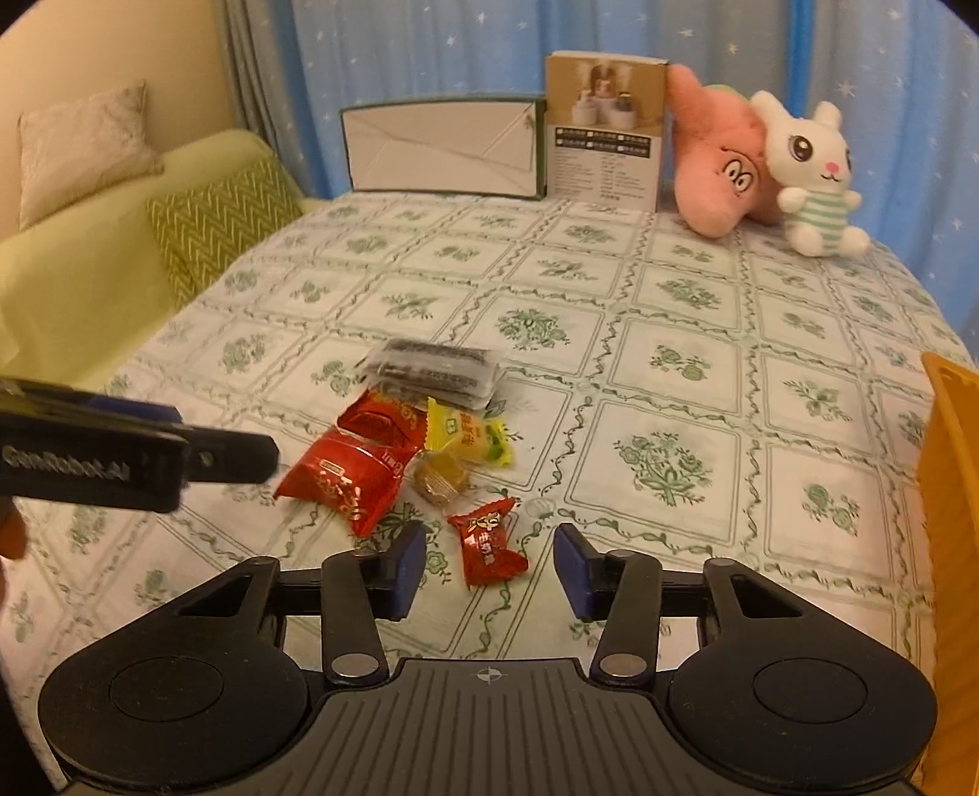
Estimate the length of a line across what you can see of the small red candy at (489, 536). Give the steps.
True span ≈ 3.4 cm
Opposite edges: (480, 506), (502, 581)
Span in pixels = sqrt((502 - 480)^2 + (581 - 506)^2) = 78 px
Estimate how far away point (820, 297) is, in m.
0.329
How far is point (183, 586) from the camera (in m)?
0.182
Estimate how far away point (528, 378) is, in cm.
27.3
